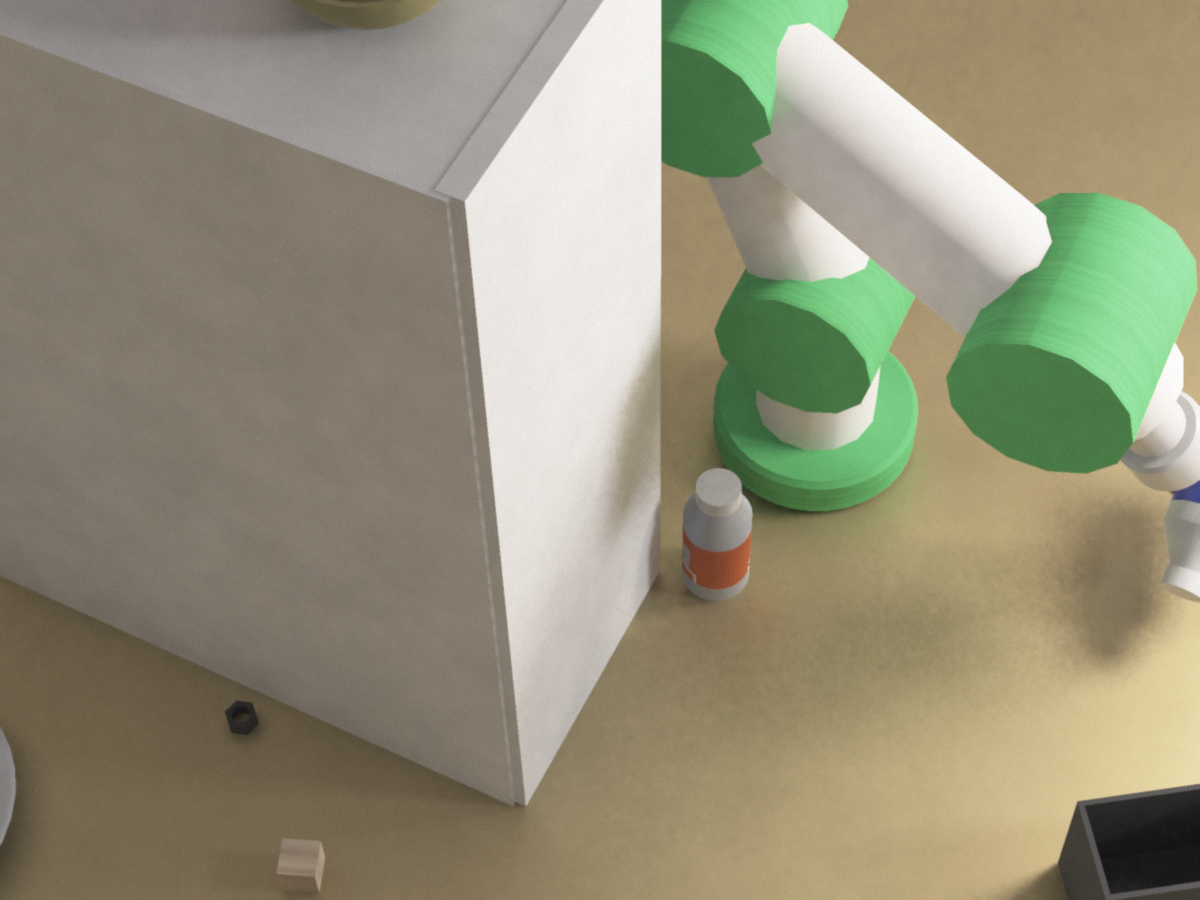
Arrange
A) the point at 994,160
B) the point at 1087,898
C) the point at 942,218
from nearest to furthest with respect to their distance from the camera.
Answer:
the point at 942,218 → the point at 1087,898 → the point at 994,160

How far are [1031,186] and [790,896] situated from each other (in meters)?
0.624

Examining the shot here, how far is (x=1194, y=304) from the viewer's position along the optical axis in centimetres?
178.3

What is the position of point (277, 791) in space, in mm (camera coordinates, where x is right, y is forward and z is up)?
(-211, 1570, -223)

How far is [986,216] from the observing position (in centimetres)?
135.9

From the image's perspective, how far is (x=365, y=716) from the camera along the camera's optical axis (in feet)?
5.117

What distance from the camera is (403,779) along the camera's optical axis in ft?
5.161

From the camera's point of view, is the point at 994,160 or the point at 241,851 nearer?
the point at 241,851

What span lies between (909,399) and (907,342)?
0.085 m

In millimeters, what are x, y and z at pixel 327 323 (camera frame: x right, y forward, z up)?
(-136, 1197, 63)

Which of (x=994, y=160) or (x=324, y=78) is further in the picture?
(x=994, y=160)

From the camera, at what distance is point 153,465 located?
1.417 meters

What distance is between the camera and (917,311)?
5.855 feet

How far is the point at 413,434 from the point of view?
124.3 centimetres

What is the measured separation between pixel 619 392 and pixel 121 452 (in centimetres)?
29.7

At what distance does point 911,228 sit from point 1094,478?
0.398 metres

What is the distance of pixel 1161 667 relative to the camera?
160.9 cm
